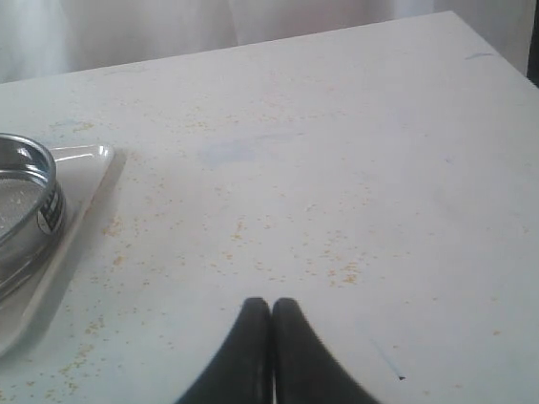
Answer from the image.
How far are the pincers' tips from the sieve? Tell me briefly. approx 38.8 cm
